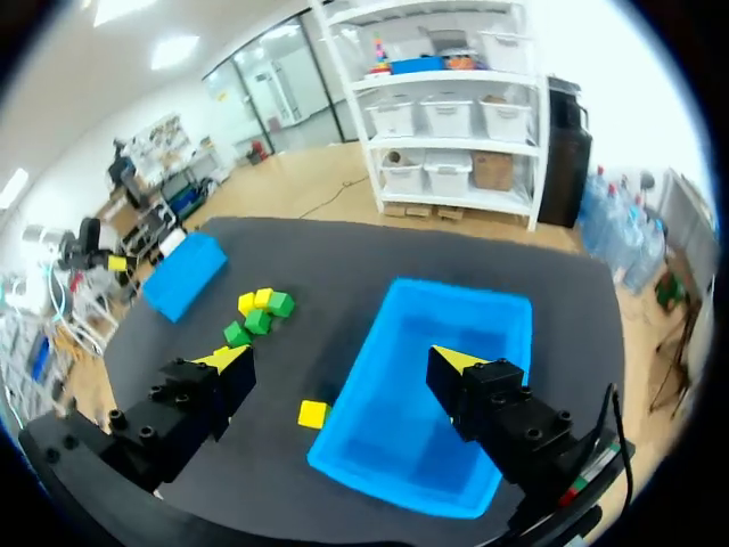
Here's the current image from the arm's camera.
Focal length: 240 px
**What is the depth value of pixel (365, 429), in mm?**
232

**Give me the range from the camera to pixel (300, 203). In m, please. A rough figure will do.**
2.27

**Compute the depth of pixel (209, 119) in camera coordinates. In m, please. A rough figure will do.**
3.46

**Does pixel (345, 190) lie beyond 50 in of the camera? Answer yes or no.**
Yes.

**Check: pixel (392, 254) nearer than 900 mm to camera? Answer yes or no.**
Yes.

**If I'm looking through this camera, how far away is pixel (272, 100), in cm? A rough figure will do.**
321

